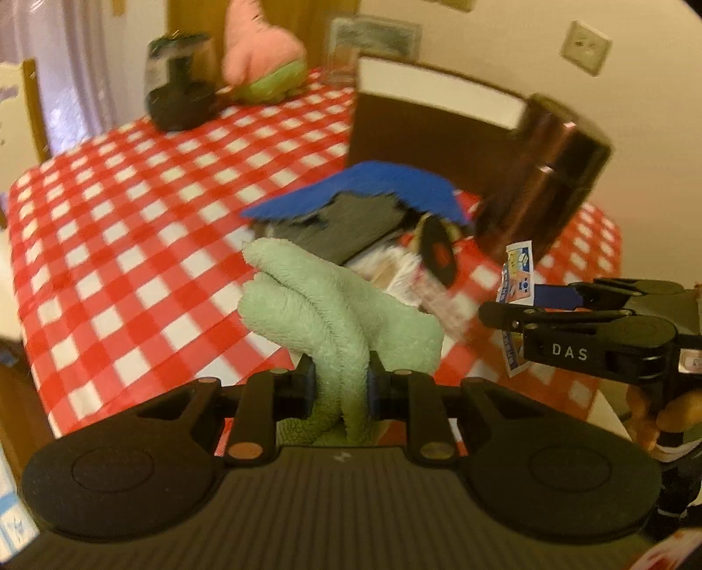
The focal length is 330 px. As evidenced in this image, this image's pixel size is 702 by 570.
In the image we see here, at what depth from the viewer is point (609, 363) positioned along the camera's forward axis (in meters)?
0.116

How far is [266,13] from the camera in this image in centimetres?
50.0

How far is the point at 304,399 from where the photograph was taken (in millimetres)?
97

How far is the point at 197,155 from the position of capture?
1.378 ft

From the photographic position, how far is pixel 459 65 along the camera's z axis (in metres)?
0.589

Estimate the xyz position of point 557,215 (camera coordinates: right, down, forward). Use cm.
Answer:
(22.9, -6.9, 29.5)

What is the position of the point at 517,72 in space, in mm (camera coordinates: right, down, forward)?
(358, -430, 510)

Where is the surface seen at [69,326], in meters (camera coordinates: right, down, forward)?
(-0.261, 0.044, 0.230)

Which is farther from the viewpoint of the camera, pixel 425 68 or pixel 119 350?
pixel 425 68

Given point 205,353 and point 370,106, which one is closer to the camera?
point 205,353

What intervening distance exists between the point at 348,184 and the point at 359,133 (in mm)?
101

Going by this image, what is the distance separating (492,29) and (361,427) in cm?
74.8

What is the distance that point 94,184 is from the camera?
1.157 ft

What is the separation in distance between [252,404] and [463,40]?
2.554 ft

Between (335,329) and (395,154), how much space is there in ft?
1.125

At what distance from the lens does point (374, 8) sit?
618mm

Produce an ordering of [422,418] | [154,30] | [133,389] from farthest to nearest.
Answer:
[154,30] → [133,389] → [422,418]

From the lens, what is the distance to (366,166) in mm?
362

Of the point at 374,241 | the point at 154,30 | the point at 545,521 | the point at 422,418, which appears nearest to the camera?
the point at 545,521

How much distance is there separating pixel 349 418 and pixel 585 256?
0.482 meters

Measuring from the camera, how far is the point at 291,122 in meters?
0.501

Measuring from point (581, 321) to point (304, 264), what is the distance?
0.489 ft

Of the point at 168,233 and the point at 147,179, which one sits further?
the point at 147,179
